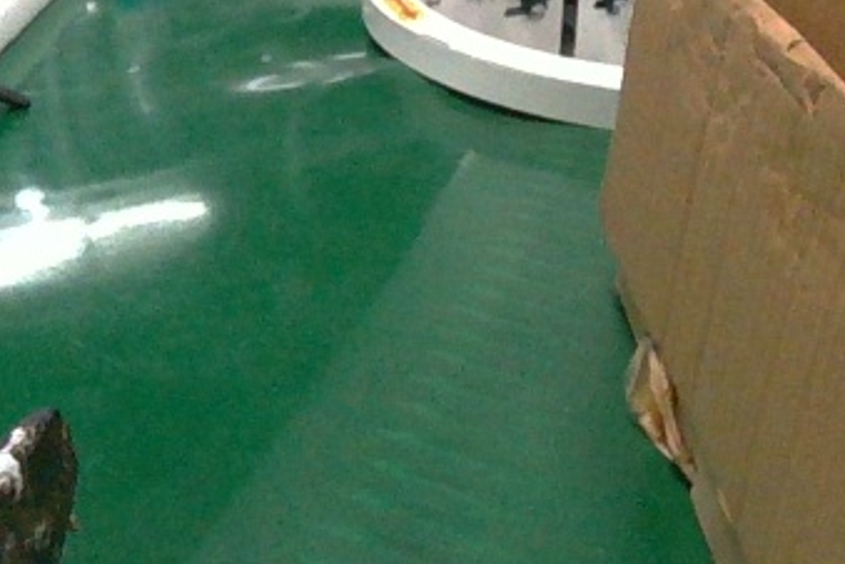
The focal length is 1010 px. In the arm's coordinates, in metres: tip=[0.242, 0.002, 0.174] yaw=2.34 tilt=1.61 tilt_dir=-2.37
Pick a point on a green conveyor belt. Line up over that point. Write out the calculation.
Green conveyor belt: at (302, 283)
Spot straight below the gripper: below the image
Error right in the image ~ -0.061 m
Error up in the image ~ 0.370 m
Image right, in the arm's axes = (cos(yaw), sin(yaw)) = (cos(2.34), sin(2.34)) = (-0.696, 0.718)
Image up, in the arm's axes = (-sin(yaw), cos(yaw)) = (-0.718, -0.696)
Move = error right * image right + error up * image up = -0.061 * (-0.696, 0.718) + 0.370 * (-0.718, -0.696) = (-0.223, -0.301) m
Target = tip + move = (0.242, 0.002) + (-0.223, -0.301) = (0.019, -0.299) m
Length of the move = sqrt((-0.223)**2 + (-0.301)**2) = 0.375 m
Already lined up (within 0.02 m)? 0.375 >= 0.02, so no
